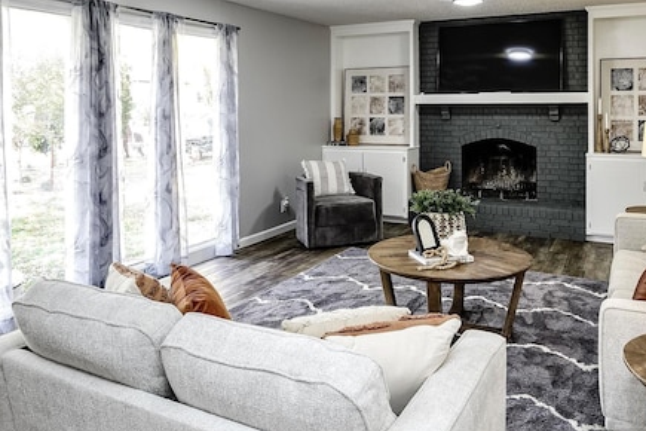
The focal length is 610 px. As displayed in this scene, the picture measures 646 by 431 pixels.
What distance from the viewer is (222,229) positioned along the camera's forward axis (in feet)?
19.2

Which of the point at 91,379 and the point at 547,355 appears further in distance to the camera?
the point at 547,355

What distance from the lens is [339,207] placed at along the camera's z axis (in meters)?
6.03

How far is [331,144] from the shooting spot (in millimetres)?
7570

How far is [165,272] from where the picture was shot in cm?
514

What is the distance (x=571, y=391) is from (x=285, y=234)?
435cm

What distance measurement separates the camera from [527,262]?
350 cm

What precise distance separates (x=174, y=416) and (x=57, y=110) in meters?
3.44

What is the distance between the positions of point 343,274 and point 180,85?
216cm

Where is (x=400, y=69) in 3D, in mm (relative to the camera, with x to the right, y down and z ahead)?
(953, -1798, 7448)

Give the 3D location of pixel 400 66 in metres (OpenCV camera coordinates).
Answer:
(0.95, -1.83, 7.44)

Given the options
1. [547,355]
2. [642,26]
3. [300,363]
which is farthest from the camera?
[642,26]

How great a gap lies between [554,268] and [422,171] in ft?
8.70

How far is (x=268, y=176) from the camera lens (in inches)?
259

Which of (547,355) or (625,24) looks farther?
(625,24)

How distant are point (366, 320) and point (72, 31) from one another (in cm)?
348

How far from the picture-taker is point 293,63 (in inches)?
270

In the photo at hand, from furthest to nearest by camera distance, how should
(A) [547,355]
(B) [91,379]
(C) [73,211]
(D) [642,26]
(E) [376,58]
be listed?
(E) [376,58] > (D) [642,26] > (C) [73,211] > (A) [547,355] > (B) [91,379]

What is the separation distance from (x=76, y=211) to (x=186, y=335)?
3104mm

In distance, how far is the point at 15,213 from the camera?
410 cm

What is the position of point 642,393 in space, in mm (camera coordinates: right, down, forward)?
(1159, 644, 2154)

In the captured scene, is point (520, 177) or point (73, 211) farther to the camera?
point (520, 177)

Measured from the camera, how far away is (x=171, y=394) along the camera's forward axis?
1640 millimetres
